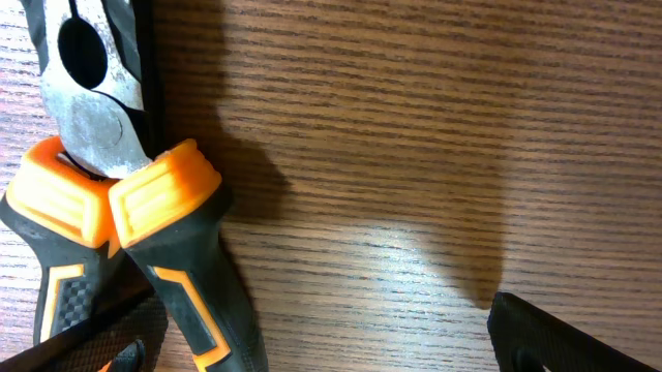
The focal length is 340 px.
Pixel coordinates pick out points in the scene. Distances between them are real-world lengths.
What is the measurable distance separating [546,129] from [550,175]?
12mm

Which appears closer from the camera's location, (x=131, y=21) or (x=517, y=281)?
(x=131, y=21)

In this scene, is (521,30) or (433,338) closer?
(521,30)

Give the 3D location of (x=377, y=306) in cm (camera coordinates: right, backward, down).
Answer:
(1.5, -10.0, 3.6)

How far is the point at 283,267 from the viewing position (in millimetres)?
93

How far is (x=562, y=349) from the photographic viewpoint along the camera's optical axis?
0.218 feet

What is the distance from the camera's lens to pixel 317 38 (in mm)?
68

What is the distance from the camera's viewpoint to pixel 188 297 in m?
0.073

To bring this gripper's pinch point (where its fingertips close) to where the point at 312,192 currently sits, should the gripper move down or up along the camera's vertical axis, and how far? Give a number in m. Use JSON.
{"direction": "up", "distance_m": 0.033}

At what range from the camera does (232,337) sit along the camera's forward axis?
81 millimetres

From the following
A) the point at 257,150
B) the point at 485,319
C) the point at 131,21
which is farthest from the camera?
the point at 485,319

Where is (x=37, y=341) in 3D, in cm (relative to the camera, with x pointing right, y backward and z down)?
(-6.7, -7.7, 3.6)

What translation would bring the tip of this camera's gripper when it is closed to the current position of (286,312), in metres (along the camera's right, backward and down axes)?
(-0.012, -0.006, 0.003)

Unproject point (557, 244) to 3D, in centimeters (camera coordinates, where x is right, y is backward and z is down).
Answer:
(6.3, -9.2, 1.7)

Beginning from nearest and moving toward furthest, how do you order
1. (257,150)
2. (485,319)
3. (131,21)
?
1. (131,21)
2. (257,150)
3. (485,319)

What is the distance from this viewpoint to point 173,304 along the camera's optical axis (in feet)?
0.243

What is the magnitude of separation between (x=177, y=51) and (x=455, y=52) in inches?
2.26

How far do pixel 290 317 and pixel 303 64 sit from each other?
0.239ft

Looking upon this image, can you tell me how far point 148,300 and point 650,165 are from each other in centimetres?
13.1

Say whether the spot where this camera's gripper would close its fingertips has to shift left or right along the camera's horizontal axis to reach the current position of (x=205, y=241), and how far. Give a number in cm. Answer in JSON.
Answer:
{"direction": "left", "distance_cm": 2.6}

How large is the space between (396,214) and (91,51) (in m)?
0.072

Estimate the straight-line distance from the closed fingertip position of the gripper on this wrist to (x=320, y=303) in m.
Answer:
0.005

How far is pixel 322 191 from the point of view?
0.272ft

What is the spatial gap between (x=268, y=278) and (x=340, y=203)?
0.031 m

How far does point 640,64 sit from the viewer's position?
0.072m

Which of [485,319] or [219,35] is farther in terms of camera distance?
[485,319]

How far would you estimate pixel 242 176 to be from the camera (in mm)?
81
